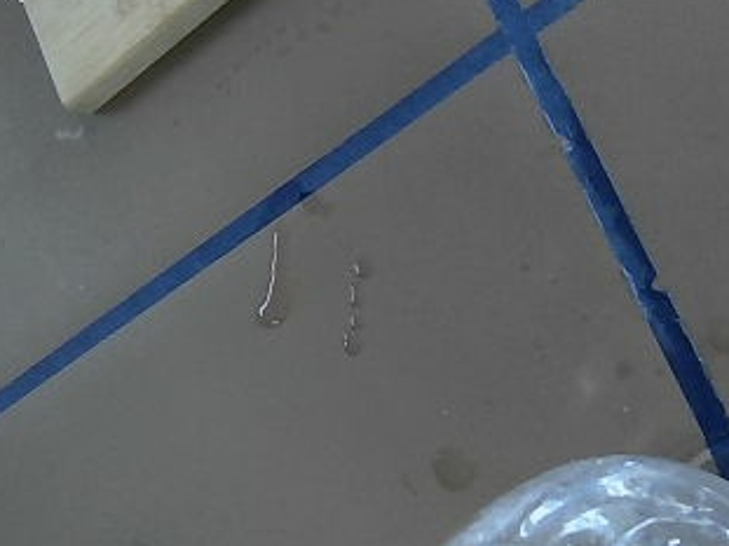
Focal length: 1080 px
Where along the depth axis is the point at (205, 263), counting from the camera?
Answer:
0.460 m
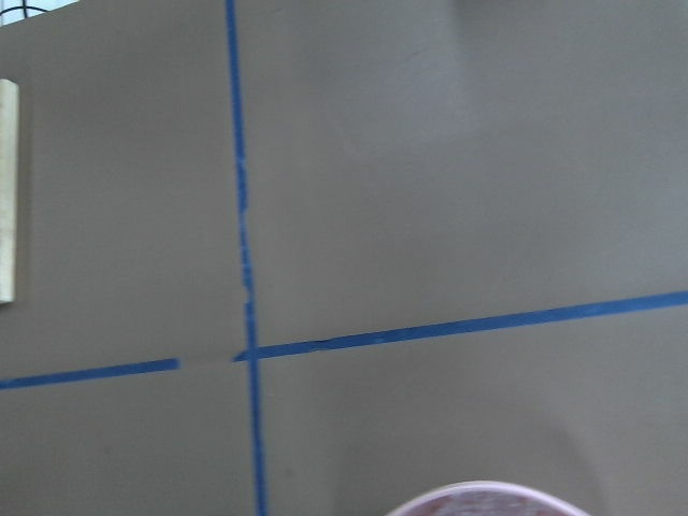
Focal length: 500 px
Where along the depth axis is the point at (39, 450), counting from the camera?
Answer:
0.472 m
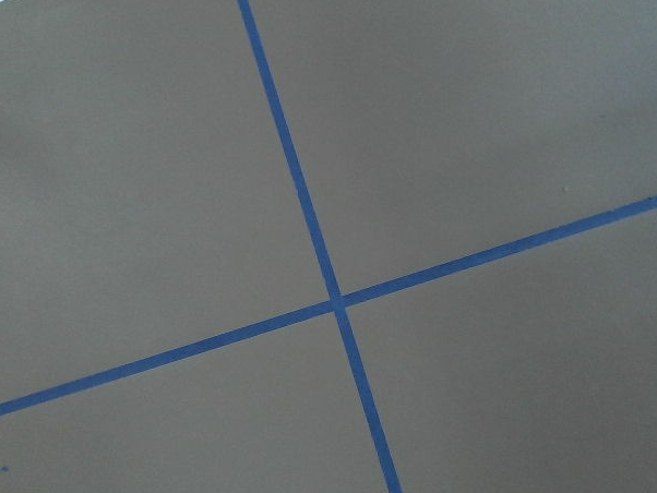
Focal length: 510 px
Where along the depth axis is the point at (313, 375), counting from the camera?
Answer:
0.409 m
